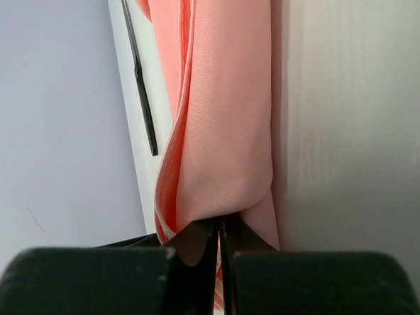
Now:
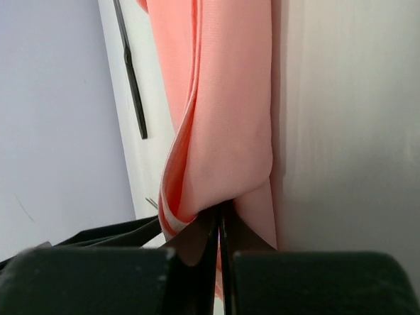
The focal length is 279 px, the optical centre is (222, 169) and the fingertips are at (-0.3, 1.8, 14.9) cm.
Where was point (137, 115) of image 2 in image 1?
[148, 131]
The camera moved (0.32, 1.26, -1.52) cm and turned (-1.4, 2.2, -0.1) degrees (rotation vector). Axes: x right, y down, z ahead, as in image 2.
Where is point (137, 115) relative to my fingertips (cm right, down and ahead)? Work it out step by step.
Same point in image 1: (148, 131)
Lens distortion: small
Without the rotation = (148, 131) rotated by (1.4, -2.2, 0.1) degrees = (136, 123)
Parallax in y = 123 - 115 = 8 px, too small to triangulate
Depth ≈ 33.1 cm
Right of the camera = (x - centre x) · depth / focal length = (137 - 222) · 33.1 / 279 = -10.1 cm
Down from the camera = (y - centre y) · depth / focal length = (115 - 169) · 33.1 / 279 = -6.4 cm
From the fingertips = (right, down, depth) - fingertips = (-10.1, -6.4, 33.1) - (-0.3, 1.8, 14.9) = (-9.8, -8.2, 18.2) cm
Is that point where the fingertips would close? no
